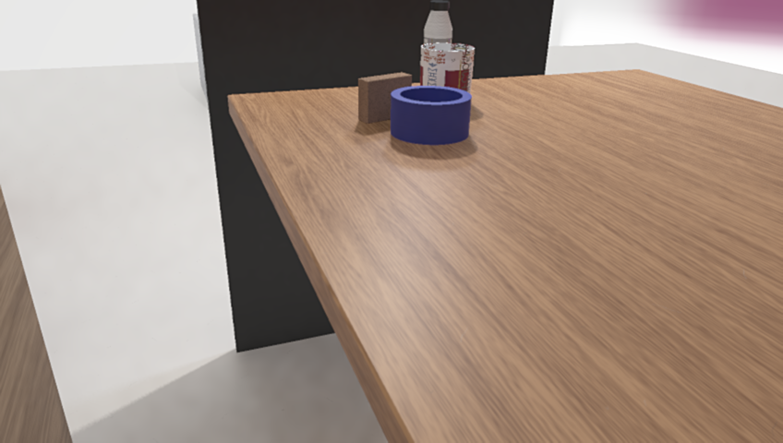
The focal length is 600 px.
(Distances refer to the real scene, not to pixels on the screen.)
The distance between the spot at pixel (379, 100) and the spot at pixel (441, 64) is 0.12 metres.
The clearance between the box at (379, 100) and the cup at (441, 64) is 0.06 metres.
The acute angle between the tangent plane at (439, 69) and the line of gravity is 0 degrees.
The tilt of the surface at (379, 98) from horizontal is 90 degrees.
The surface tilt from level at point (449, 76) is 89 degrees.
